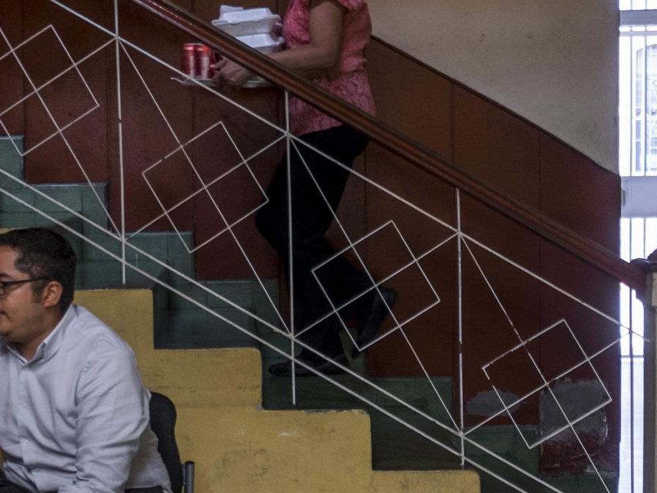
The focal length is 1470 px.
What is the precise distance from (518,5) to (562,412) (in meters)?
1.57

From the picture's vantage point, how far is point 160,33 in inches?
215

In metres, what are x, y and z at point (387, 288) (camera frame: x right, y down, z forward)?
(0.20, 0.14, 4.98)

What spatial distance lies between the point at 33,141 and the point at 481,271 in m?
1.83

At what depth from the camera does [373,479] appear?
3884 mm

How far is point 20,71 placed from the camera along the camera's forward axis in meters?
5.58

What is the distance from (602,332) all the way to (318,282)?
165cm

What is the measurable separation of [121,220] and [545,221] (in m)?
1.20

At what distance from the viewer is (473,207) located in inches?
214

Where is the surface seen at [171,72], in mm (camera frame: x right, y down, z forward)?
(-555, -616, 5211)

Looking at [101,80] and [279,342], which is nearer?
[279,342]

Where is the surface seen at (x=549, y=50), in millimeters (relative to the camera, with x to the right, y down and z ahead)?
(837, -742, 5593)

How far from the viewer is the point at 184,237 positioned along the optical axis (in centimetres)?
473

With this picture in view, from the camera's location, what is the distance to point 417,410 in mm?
4148

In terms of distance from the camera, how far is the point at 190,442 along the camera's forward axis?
12.8 ft

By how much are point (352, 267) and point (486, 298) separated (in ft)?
3.72

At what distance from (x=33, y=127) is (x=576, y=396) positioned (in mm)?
2294

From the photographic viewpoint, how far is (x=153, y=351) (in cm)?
399

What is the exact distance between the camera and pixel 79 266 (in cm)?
438

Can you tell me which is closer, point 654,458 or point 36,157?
point 654,458

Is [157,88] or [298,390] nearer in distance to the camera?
[298,390]
